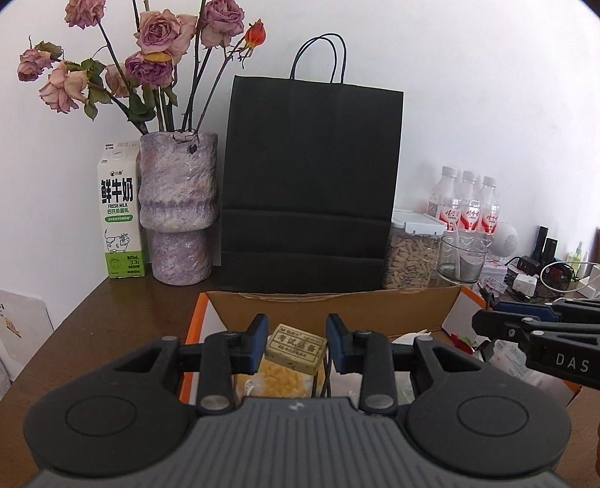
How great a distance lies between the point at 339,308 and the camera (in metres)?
0.305

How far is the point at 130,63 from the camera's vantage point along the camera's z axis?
0.739 feet

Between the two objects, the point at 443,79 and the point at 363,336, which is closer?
the point at 363,336

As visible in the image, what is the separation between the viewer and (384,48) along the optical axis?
0.421m

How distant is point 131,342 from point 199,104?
0.394 meters

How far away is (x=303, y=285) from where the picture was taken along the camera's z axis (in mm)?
441

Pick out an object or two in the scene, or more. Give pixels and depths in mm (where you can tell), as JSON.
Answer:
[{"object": "milk carton", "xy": [120, 214], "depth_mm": 396}, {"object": "black paper bag", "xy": [311, 180], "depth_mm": 395}, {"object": "small olive eraser", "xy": [296, 347]}, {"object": "open cardboard box", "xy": [338, 304], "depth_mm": 303}]

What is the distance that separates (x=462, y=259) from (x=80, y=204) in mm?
770

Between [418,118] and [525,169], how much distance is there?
35.8 centimetres

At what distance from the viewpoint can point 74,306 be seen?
0.545 m

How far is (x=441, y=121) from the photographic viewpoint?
477mm

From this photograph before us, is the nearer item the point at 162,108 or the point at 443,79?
the point at 162,108

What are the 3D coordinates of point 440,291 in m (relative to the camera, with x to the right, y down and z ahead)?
(0.184, 0.052, 0.324)

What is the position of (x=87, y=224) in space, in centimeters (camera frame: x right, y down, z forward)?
(-45.9, -5.9, 48.3)

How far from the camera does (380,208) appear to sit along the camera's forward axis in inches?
16.02

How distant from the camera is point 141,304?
0.363 m

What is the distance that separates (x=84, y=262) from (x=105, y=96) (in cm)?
40.1

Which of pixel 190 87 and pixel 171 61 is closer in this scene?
pixel 171 61
